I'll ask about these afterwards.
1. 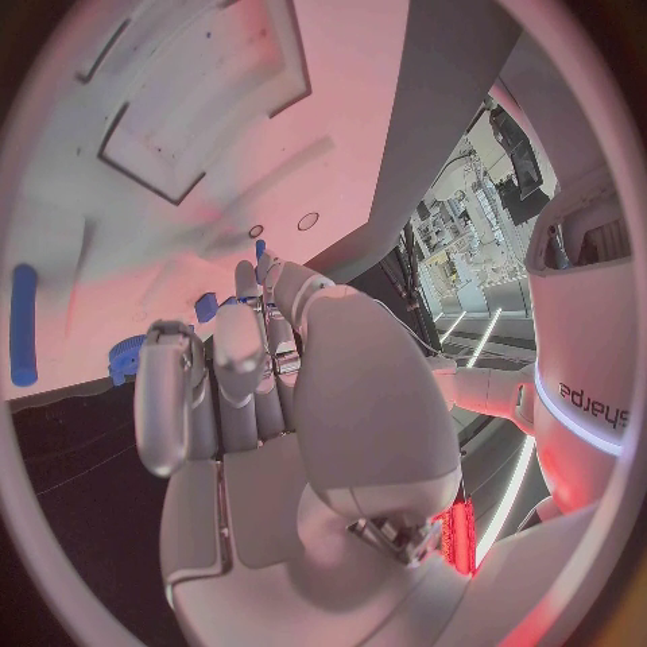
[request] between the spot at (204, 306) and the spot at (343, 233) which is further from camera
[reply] spot at (343, 233)
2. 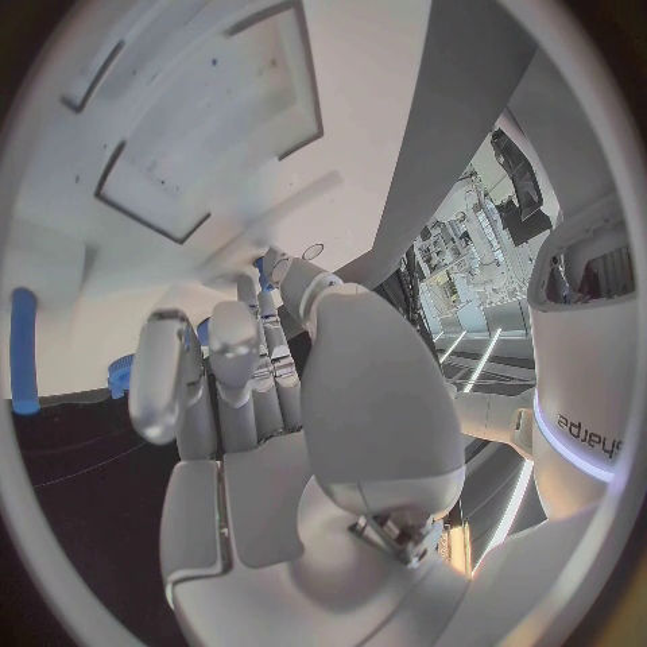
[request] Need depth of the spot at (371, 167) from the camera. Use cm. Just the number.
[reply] 10.7
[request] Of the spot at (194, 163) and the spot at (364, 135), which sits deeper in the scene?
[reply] spot at (364, 135)
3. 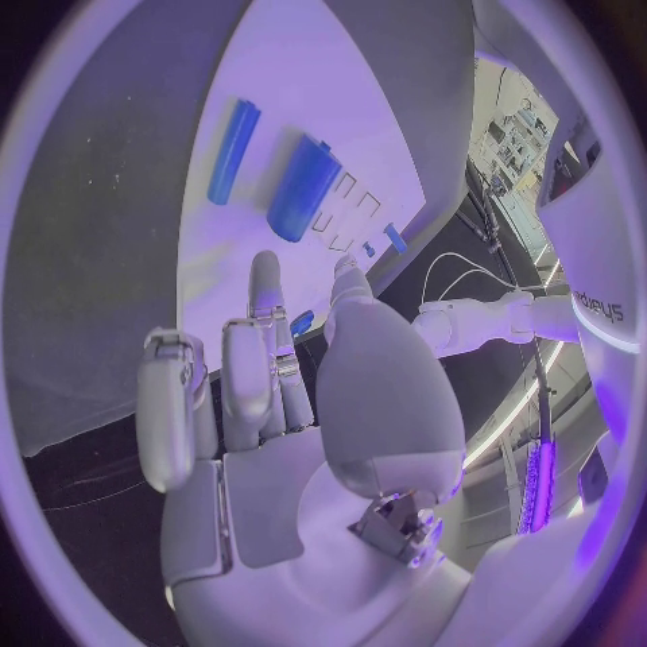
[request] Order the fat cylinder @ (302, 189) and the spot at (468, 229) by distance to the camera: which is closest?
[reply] fat cylinder @ (302, 189)
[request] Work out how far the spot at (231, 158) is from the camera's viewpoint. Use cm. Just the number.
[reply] 7.6
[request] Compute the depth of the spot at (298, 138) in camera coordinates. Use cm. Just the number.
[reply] 10.3
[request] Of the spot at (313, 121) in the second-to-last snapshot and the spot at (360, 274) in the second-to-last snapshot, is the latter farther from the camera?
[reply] Yes.
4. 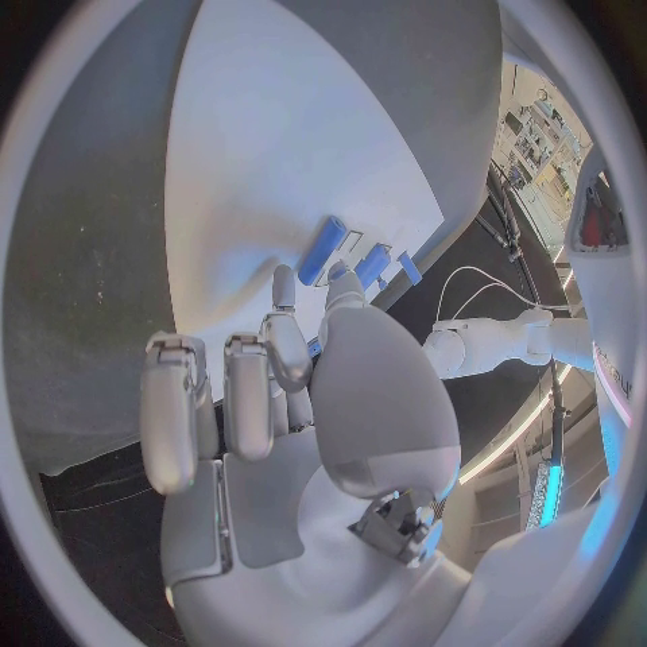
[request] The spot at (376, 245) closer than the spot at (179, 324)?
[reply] No.
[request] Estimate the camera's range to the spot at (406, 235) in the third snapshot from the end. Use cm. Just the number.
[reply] 28.6
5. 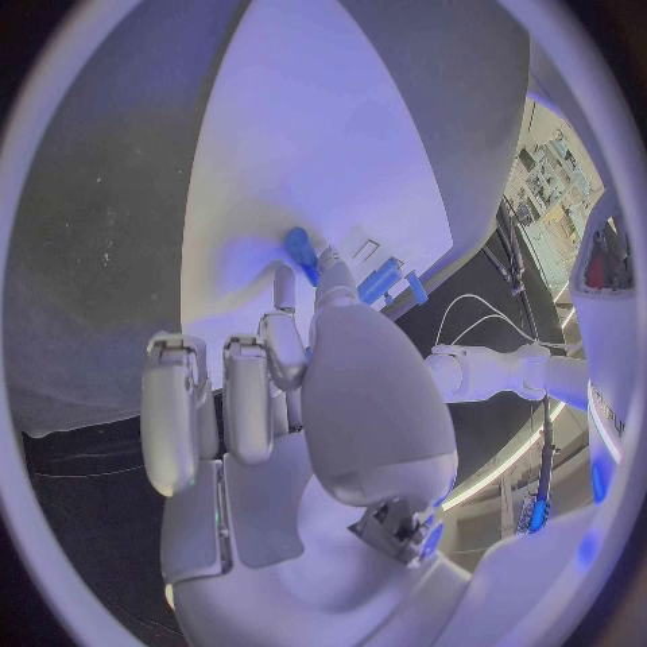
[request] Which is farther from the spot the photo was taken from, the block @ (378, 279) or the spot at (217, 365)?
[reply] spot at (217, 365)
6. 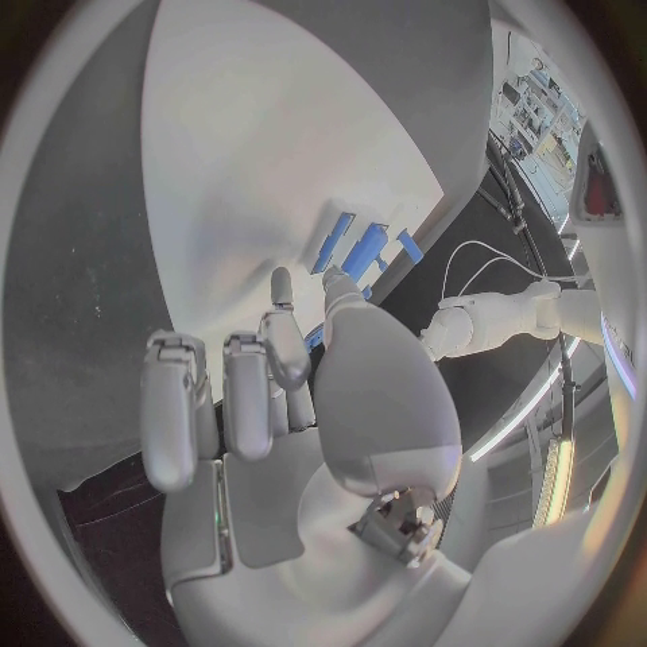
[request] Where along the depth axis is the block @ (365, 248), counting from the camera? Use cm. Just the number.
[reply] 15.8
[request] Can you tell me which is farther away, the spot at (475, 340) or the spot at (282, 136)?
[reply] spot at (475, 340)
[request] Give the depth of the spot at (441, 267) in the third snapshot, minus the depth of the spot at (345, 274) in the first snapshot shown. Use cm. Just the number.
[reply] 12.6
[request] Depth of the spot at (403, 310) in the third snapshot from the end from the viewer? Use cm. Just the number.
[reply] 71.2
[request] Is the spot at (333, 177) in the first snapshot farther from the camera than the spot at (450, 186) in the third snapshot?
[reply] No.
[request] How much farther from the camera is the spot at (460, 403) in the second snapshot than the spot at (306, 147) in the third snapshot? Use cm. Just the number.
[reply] 25.3
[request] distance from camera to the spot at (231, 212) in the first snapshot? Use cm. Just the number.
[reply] 10.2
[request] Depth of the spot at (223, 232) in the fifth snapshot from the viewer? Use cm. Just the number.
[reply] 8.2
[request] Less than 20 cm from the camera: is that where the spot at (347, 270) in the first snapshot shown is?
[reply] No.
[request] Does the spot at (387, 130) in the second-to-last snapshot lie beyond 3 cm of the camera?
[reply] Yes.
